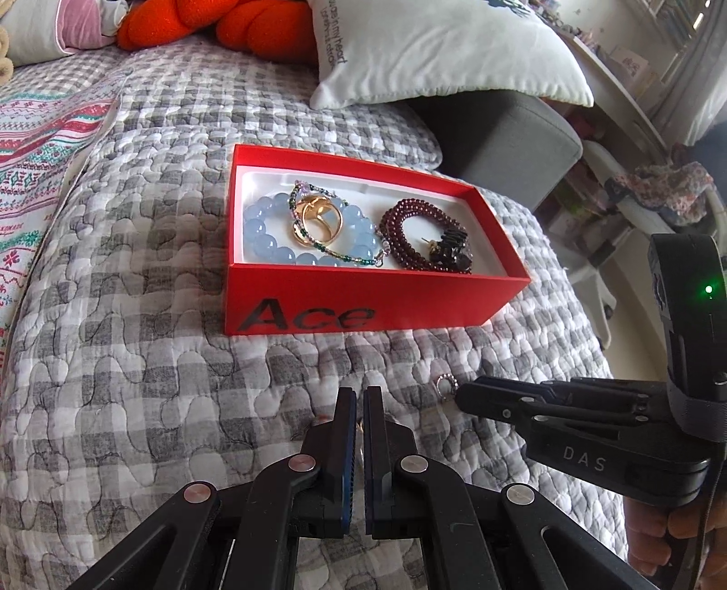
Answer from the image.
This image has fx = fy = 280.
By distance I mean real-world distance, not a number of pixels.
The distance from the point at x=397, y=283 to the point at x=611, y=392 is 139 millimeters.
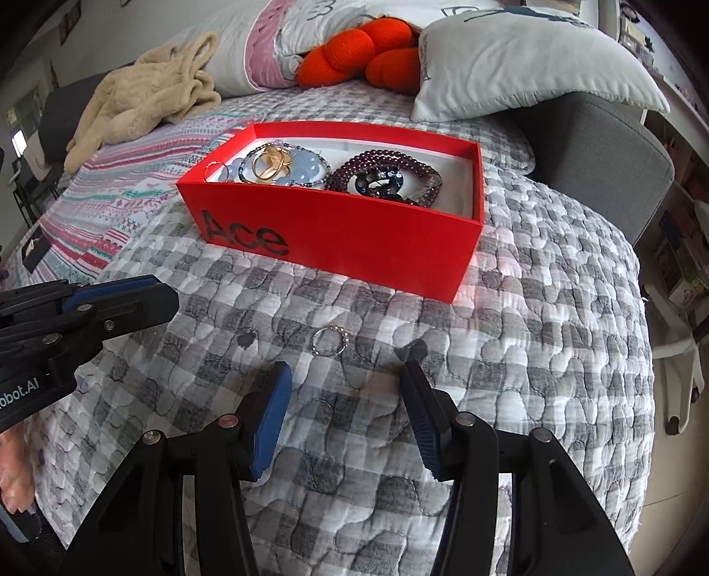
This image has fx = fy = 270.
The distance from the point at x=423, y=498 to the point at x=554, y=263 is 179 millimeters.
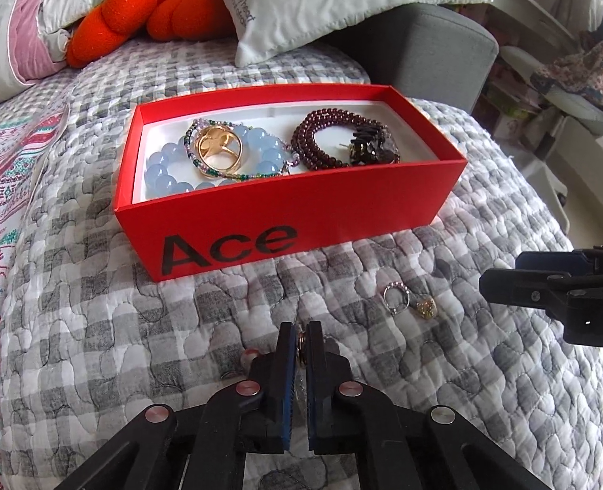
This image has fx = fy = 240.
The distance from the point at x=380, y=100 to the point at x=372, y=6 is 234 millimeters.
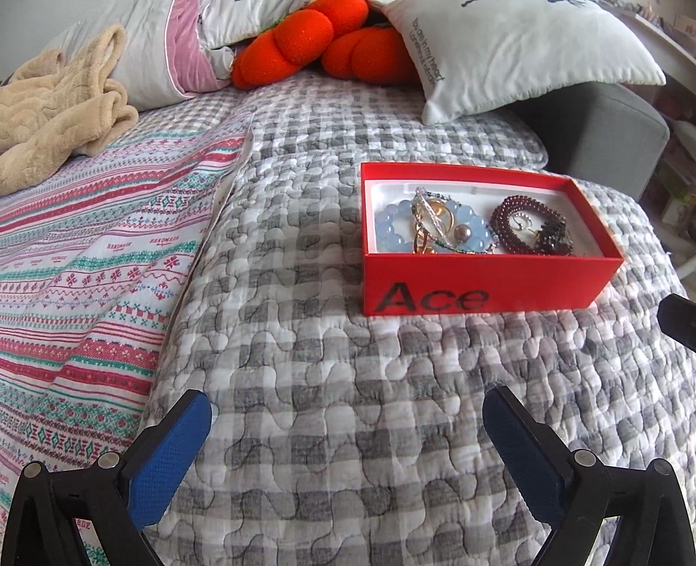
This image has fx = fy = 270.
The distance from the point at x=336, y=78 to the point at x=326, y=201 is 493 millimeters.
